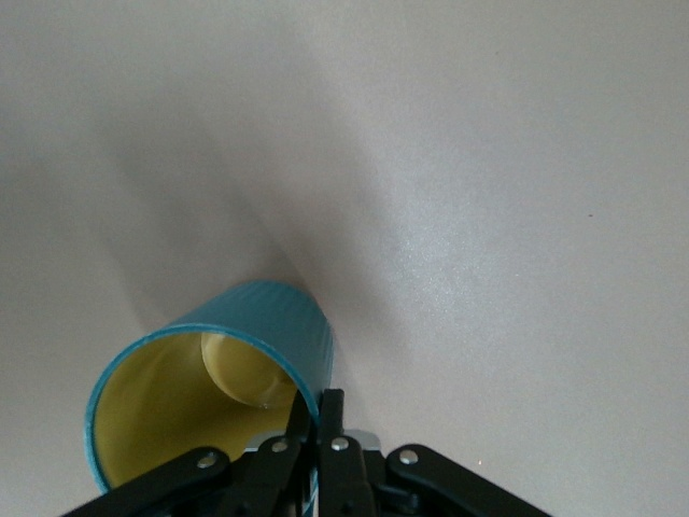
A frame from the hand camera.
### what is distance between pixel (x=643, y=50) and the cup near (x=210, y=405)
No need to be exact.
Just about 28 cm.

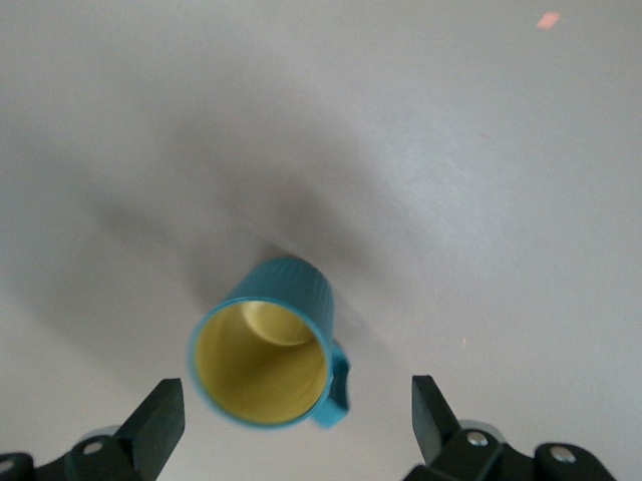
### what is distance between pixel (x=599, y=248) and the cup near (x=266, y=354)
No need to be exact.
Just about 25 cm.

